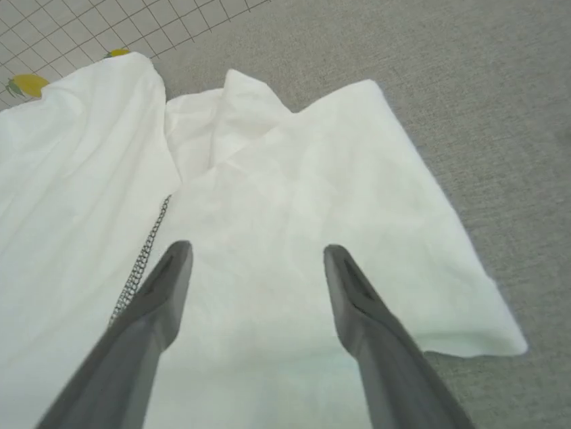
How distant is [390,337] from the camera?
7.6 cm

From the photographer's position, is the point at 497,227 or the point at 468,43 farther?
the point at 468,43

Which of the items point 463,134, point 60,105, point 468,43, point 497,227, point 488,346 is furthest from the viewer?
point 60,105

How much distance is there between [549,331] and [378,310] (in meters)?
0.091

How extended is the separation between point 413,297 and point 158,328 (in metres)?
0.100

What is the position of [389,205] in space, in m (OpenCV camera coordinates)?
(0.047, -0.004, 0.157)

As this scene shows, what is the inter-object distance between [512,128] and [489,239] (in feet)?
0.198

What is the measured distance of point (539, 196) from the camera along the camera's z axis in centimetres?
15.3

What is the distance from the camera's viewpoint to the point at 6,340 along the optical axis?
196 millimetres

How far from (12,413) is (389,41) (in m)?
0.323

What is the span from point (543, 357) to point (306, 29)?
242 mm

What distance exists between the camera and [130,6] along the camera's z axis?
2.238 feet

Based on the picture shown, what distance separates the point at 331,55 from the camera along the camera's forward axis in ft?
0.756

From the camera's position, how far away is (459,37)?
207mm

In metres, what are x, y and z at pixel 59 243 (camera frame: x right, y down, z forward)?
(-0.160, 0.020, 0.218)

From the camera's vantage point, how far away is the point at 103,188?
231mm

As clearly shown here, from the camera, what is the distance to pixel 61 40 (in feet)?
2.331

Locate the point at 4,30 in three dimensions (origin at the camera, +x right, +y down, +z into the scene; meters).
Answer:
(-0.626, -0.416, 0.664)

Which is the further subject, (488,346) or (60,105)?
(60,105)

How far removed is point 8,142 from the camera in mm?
278

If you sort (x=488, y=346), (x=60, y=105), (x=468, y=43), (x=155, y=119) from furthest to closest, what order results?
1. (x=60, y=105)
2. (x=155, y=119)
3. (x=468, y=43)
4. (x=488, y=346)
